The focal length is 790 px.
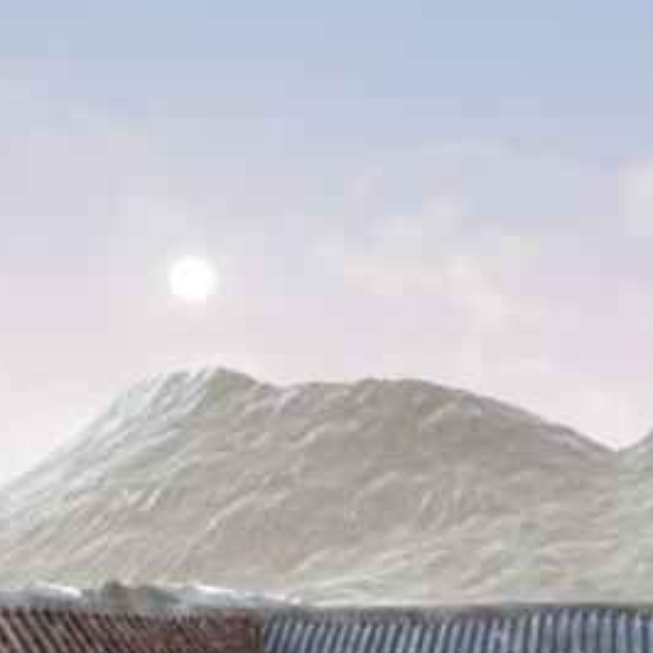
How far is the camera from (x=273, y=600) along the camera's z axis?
27.7 meters

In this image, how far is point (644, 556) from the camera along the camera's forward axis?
7084cm

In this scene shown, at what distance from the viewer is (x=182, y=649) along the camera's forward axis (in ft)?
31.1

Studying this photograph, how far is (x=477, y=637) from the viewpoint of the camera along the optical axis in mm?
9957

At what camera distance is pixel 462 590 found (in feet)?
223

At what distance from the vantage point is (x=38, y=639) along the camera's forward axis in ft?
25.3

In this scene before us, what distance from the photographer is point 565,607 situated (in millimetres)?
9767
